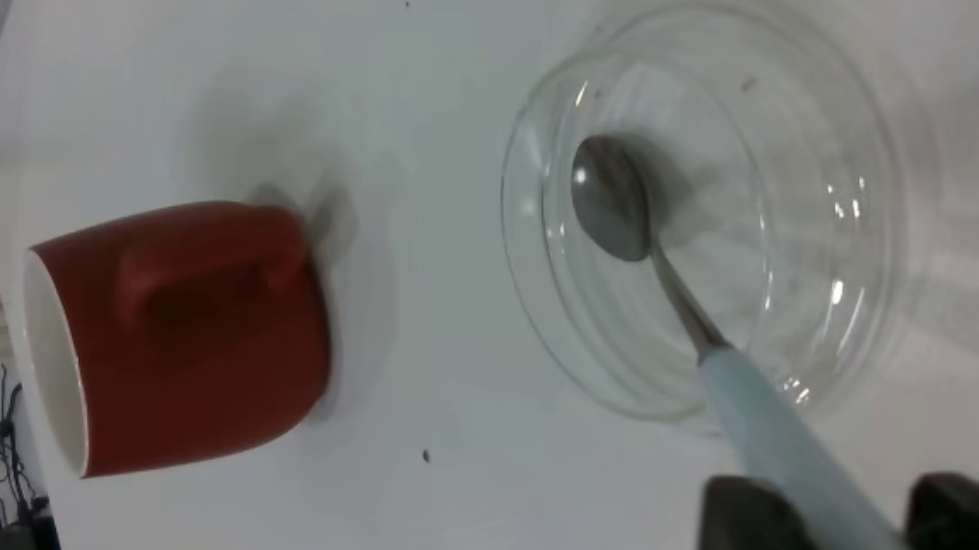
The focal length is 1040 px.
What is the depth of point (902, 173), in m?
0.175
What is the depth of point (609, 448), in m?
0.253
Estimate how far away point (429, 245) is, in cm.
30.5
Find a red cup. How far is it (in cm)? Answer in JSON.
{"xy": [178, 335], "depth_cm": 33.5}
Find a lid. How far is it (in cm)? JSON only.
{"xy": [808, 123], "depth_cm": 18.8}
